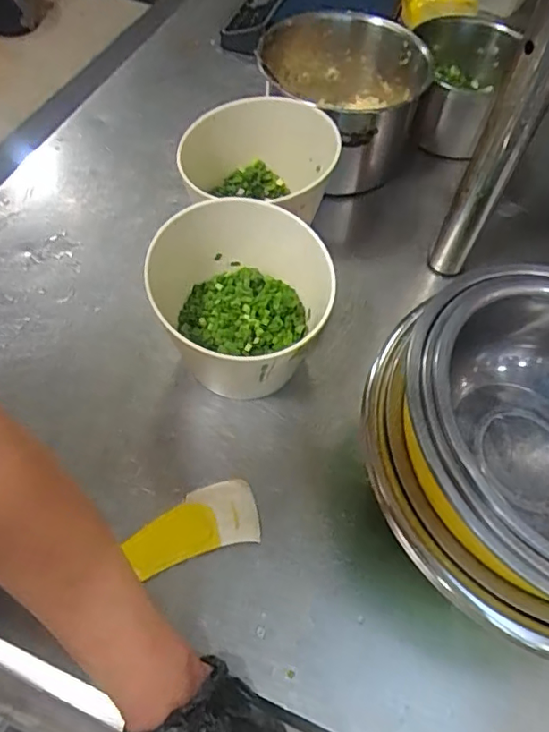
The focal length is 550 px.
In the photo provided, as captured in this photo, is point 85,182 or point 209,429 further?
point 85,182

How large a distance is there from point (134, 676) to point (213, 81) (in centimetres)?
62.5

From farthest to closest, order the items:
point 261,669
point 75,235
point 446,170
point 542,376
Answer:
1. point 446,170
2. point 75,235
3. point 542,376
4. point 261,669

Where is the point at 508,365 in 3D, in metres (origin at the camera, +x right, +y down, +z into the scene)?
(0.180, 0.000, 0.424)

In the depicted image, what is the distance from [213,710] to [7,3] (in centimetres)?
204.7

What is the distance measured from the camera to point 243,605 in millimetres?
401

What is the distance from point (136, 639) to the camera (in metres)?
0.322

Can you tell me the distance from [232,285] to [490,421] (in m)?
0.242

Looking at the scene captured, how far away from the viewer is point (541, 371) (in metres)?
0.421

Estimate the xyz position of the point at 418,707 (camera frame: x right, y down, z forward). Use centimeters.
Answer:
(9.7, 23.0, 37.2)

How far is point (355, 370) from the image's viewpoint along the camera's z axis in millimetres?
496

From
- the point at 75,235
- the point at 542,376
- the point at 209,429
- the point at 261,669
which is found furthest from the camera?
the point at 75,235

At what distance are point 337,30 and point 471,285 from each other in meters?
0.390

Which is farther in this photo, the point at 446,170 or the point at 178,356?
the point at 446,170

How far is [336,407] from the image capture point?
0.481m

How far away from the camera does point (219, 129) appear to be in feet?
1.765

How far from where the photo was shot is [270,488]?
1.468ft

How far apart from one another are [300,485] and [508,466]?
0.521 ft

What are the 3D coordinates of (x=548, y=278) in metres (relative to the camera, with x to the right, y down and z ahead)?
(0.200, -0.064, 0.402)

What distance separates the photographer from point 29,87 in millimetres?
1832

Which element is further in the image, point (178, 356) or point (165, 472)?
point (178, 356)

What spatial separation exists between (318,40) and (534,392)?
457mm

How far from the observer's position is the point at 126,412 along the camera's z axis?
471 millimetres
